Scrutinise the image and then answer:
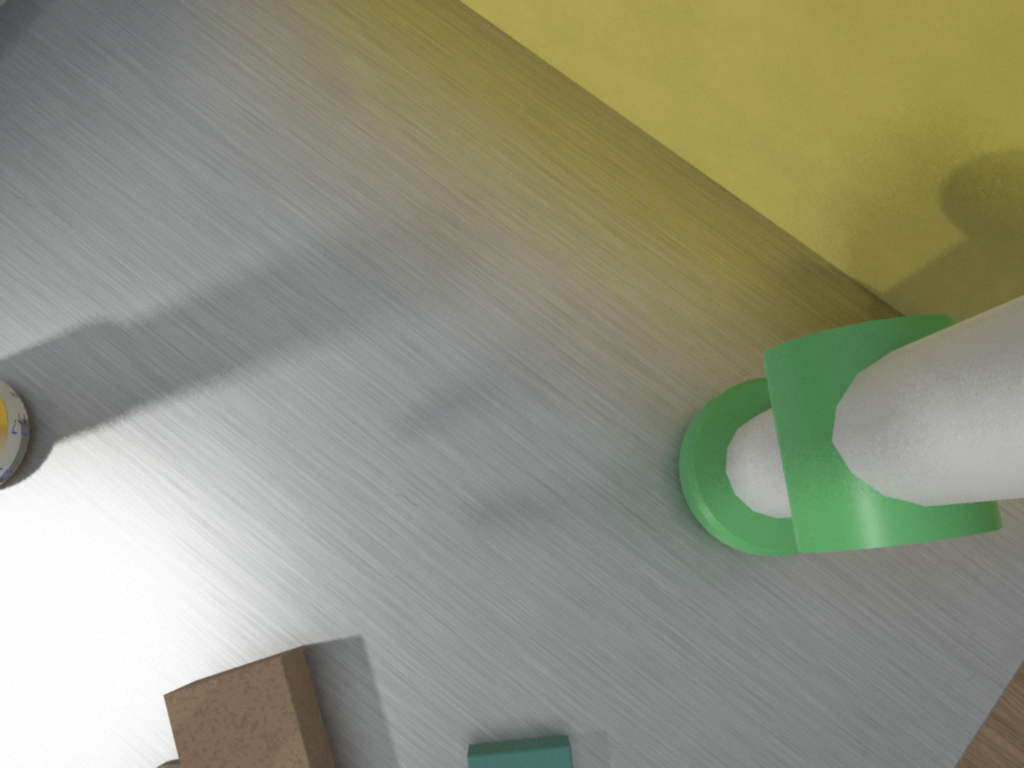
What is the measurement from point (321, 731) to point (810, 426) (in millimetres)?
362

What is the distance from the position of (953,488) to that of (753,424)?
0.682ft

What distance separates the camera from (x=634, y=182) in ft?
2.12

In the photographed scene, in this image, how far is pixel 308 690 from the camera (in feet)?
1.88

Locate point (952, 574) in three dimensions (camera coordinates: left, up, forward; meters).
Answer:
(-0.289, -0.125, 0.601)

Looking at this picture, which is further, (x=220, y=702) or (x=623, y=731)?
(x=623, y=731)

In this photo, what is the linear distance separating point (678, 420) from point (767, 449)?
0.442 feet

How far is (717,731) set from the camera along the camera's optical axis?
584 mm

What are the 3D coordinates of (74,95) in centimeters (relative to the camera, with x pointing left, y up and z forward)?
(31.3, 20.6, 65.6)

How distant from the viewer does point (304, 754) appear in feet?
1.73

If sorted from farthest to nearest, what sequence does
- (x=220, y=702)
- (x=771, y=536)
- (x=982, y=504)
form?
1. (x=771, y=536)
2. (x=220, y=702)
3. (x=982, y=504)

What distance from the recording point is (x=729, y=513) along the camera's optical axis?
573 millimetres

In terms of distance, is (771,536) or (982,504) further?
(771,536)

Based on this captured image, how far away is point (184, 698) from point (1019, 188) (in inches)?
20.71

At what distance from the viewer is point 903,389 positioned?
33.7cm

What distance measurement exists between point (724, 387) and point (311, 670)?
33.0 cm

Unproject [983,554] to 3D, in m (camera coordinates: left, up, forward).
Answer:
(-0.310, -0.112, 0.603)

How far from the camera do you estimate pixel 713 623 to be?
595 mm

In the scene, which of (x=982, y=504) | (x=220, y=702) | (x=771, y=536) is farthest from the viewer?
(x=771, y=536)

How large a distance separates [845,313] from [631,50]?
23.0 cm

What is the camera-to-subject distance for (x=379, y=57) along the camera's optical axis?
661mm

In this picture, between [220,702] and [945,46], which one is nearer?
[945,46]

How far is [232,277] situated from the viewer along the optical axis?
2.078ft
